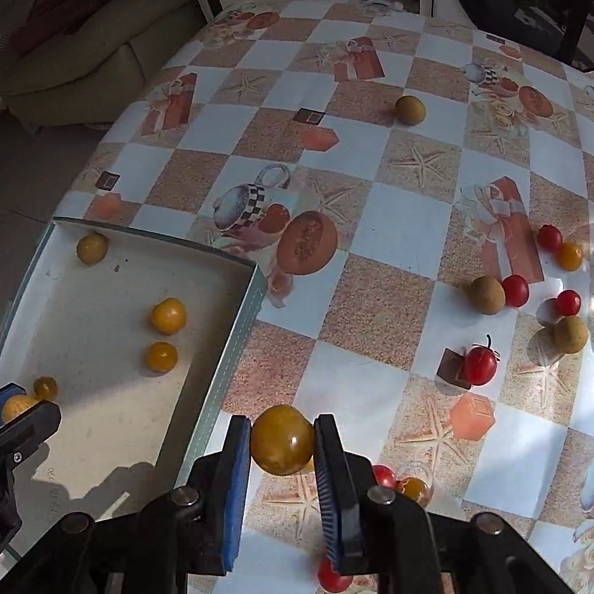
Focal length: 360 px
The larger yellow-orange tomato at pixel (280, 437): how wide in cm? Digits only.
2.2
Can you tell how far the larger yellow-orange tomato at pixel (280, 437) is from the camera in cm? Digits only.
11.1
